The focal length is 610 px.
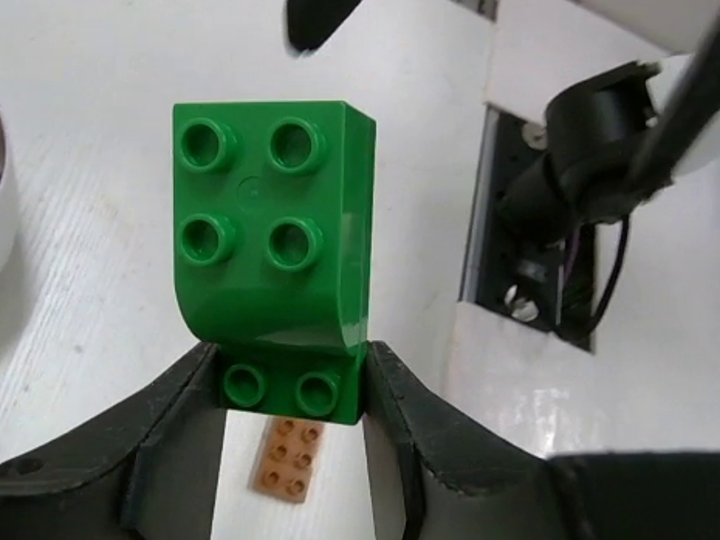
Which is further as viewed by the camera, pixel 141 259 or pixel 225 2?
pixel 225 2

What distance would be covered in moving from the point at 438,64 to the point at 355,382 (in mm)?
492

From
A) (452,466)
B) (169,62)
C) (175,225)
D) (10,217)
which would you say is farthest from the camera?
(169,62)

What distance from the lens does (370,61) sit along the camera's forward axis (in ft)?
1.737

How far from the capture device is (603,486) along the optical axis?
34 millimetres

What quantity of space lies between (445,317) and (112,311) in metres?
0.237

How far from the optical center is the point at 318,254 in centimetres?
10.2

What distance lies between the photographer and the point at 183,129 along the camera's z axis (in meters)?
0.104

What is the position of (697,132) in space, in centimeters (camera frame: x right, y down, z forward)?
(5.6, -2.3, 10.5)

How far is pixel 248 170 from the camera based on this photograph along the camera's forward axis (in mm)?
105

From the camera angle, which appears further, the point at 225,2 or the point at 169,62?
the point at 225,2

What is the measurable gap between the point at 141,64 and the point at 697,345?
1.729 ft

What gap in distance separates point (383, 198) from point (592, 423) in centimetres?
23.8

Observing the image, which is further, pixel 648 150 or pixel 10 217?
pixel 10 217

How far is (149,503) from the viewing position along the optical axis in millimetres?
80

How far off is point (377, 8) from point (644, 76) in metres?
0.257

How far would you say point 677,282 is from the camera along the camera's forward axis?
1.915ft

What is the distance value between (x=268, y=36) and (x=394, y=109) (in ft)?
0.391

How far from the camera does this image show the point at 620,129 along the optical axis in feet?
1.308

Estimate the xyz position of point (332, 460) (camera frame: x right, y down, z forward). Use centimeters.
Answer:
(-1.8, 12.1, 38.1)

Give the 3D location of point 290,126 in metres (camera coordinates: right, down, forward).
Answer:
(-0.012, -0.024, 0.102)

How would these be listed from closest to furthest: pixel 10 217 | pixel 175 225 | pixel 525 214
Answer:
pixel 175 225, pixel 10 217, pixel 525 214

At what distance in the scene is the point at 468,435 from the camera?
3.42 inches
